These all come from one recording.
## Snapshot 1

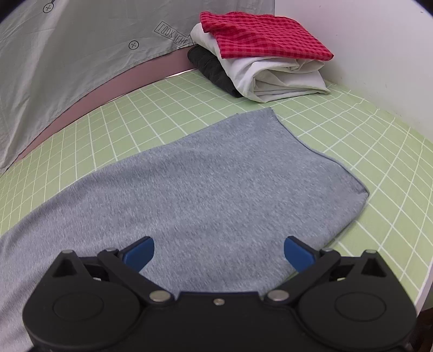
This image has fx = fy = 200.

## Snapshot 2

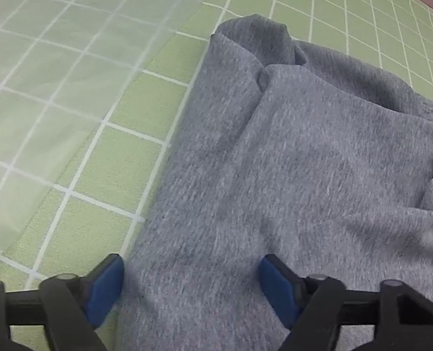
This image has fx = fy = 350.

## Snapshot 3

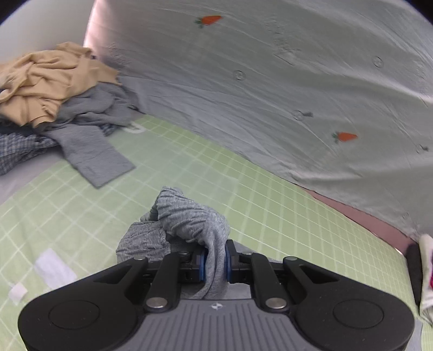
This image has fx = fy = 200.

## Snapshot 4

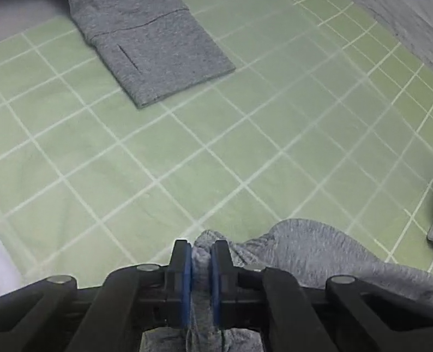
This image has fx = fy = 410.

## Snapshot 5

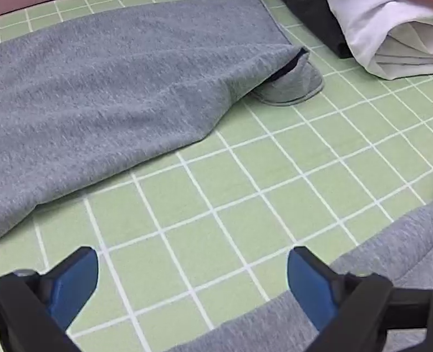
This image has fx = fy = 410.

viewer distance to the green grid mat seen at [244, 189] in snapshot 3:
43.9 centimeters
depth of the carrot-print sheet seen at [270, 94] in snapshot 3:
46.3 centimeters
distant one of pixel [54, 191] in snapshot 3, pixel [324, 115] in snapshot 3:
Pixel [324, 115] in snapshot 3
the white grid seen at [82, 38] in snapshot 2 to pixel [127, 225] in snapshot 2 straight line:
13.7 centimeters
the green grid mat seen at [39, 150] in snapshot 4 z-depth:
25.0 centimeters
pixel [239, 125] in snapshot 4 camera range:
30.7 centimeters
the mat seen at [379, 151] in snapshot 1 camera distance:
25.3 centimeters
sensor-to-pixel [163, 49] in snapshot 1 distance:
44.7 centimeters
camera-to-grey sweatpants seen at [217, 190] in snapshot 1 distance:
21.9 centimeters
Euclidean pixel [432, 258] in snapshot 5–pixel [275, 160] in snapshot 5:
13.8 centimeters
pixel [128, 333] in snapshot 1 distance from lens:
3.7 centimeters
